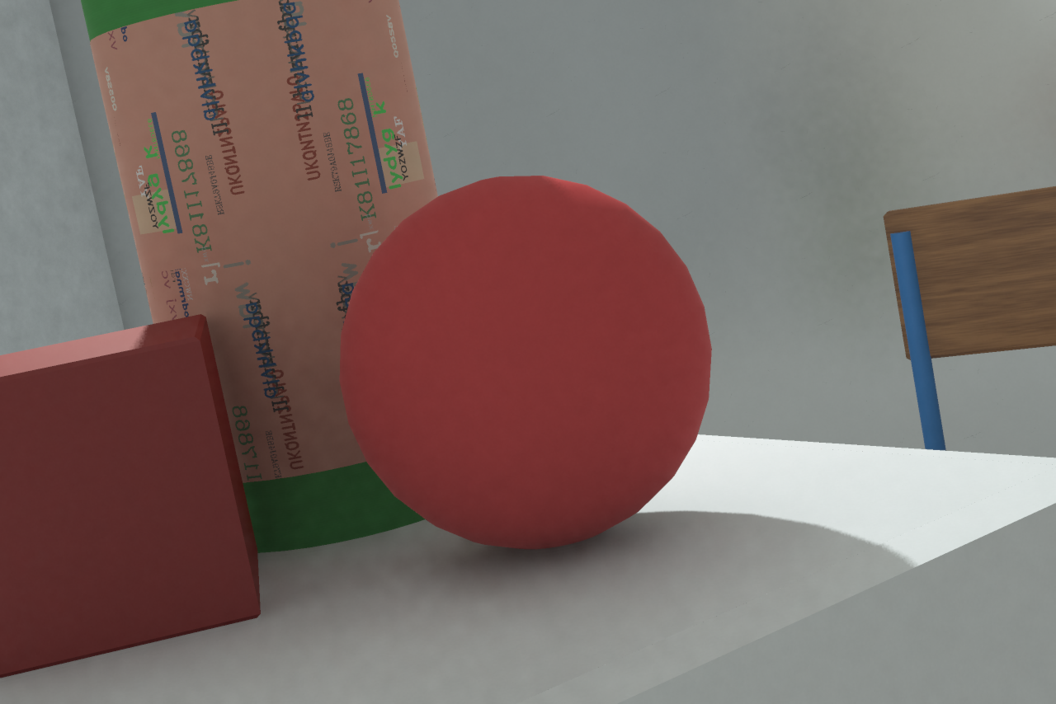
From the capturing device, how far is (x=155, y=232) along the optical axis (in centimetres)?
33.2

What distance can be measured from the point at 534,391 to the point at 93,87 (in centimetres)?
468.0

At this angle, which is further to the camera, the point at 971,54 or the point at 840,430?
the point at 840,430

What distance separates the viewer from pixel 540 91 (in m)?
4.07

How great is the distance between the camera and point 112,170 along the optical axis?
4.74m

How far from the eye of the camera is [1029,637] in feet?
0.84

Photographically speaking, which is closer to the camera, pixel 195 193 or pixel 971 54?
pixel 195 193

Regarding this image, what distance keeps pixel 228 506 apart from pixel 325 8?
104mm

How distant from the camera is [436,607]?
27.1 cm

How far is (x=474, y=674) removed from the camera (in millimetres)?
233

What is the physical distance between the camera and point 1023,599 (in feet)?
0.84

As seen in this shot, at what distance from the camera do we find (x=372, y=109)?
0.33 m

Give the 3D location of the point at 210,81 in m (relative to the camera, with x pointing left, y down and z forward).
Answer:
(0.062, -0.053, 0.318)

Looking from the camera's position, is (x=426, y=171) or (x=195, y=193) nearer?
(x=195, y=193)

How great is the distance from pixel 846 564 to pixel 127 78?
17.3cm

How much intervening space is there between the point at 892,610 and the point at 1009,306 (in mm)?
2060

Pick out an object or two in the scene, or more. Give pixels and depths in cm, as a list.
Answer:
- ball (525,362): 26.1 cm

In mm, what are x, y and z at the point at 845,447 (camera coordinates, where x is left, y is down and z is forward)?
(-64, 19, 328)
